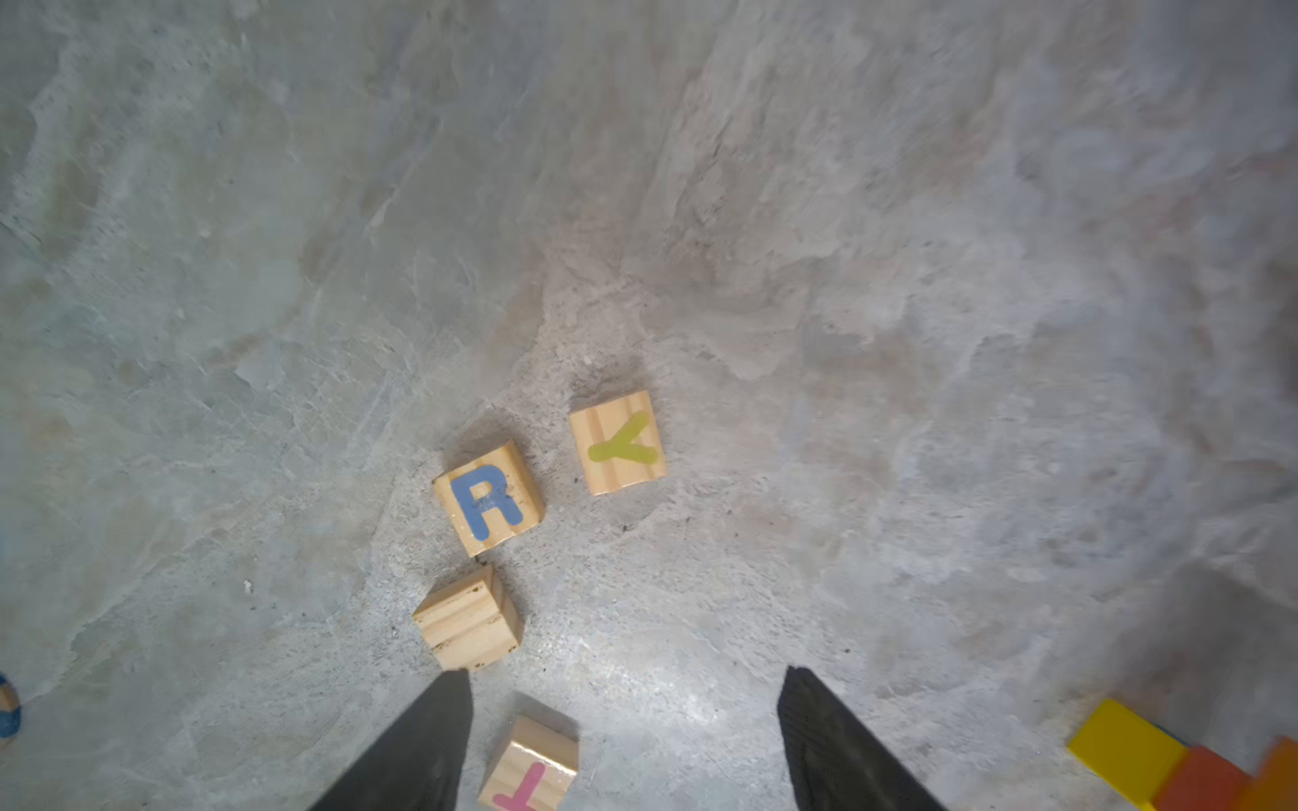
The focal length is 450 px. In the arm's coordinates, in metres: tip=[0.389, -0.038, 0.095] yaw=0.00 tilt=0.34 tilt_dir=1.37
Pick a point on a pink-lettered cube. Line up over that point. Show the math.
Pink-lettered cube: at (529, 766)
Spot straight below the gripper: (606, 537)
Gap right in the image ≈ -0.032 m
Gap up in the image ≈ -0.083 m
Image right, in the arm's axes = (cos(yaw), sin(yaw)) = (cos(0.00), sin(0.00)) = (1.000, 0.000)
Image up, in the arm's axes = (-sin(yaw), cos(yaw)) = (0.000, 1.000)
Move = gap right × image right + gap up × image up = -0.032 × (1.000, 0.000) + (-0.083) × (0.000, 1.000) = (-0.032, -0.083) m
New position = tip + move = (0.389, -0.038) + (-0.032, -0.083) = (0.357, -0.121) m
Distance to move = √((-0.032)² + (-0.083)²) = 0.089 m
Lined up to begin with (within 0.02 m)? 0.089 ≥ 0.02, so no
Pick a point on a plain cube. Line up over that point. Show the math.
Plain cube: at (468, 617)
Spot straight below the gripper: (606, 537)
Gap right in the image ≈ -0.052 m
Gap up in the image ≈ -0.023 m
Image right, in the arm's axes = (cos(yaw), sin(yaw)) = (cos(0.00), sin(0.00)) = (1.000, 0.000)
Image up, in the arm's axes = (-sin(yaw), cos(yaw)) = (0.000, 1.000)
Move = gap right × image right + gap up × image up = -0.052 × (1.000, 0.000) + (-0.023) × (0.000, 1.000) = (-0.052, -0.023) m
New position = tip + move = (0.389, -0.038) + (-0.052, -0.023) = (0.337, -0.061) m
Distance to move = √((-0.052)² + (-0.023)²) = 0.057 m
Lined up to begin with (within 0.02 m)? 0.057 ≥ 0.02, so no
